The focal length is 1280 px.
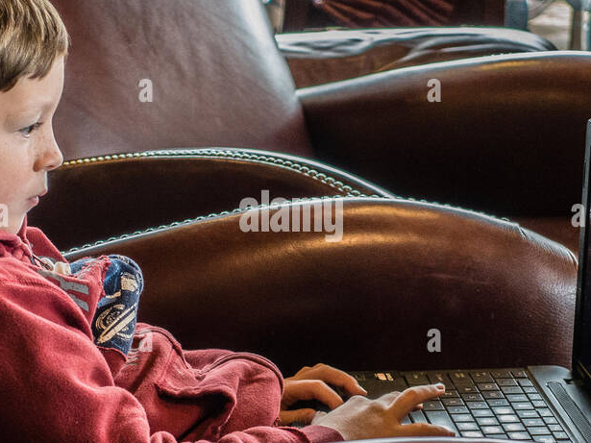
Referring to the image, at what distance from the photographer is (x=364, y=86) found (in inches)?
71.3

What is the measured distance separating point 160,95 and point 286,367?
0.49m

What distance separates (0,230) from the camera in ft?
3.18

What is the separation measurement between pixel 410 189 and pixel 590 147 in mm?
523

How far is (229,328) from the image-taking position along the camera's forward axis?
1.29 meters

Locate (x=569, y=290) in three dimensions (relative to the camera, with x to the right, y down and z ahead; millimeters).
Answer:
(288, 73, 1346)

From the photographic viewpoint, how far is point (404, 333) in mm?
1298

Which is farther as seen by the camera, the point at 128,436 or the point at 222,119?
the point at 222,119

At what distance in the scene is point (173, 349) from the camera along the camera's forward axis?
118cm

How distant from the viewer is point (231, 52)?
1.72 meters

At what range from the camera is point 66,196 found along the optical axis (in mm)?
1515

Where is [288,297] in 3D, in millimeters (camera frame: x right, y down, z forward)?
(-7, 76, 1282)

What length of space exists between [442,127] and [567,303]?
18.8 inches

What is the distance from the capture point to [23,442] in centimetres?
89

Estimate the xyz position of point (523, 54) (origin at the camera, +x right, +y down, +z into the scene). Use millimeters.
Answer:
(328, -241, 1853)

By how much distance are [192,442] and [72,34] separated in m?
0.69

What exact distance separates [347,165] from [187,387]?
754mm

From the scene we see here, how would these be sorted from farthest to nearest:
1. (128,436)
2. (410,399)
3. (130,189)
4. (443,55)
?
(443,55), (130,189), (410,399), (128,436)

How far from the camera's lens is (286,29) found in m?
3.17

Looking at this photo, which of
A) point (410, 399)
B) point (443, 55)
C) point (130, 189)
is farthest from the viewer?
point (443, 55)

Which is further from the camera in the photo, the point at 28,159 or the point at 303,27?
the point at 303,27

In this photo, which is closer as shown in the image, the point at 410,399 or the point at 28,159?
the point at 28,159

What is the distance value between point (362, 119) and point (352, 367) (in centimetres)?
57
